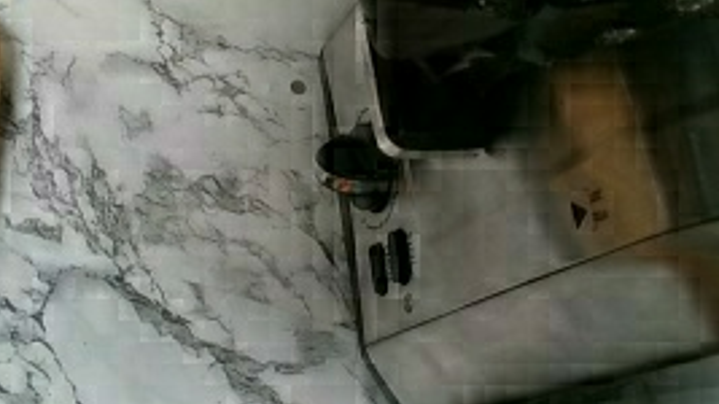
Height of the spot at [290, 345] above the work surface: 0.0 centimetres
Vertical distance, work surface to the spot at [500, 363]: 9.4 centimetres
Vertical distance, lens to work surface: 27.7 centimetres
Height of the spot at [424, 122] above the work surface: 11.9 centimetres
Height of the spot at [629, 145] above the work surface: 15.6 centimetres
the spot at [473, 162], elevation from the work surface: 10.8 centimetres
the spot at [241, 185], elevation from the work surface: 0.0 centimetres
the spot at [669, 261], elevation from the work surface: 15.5 centimetres
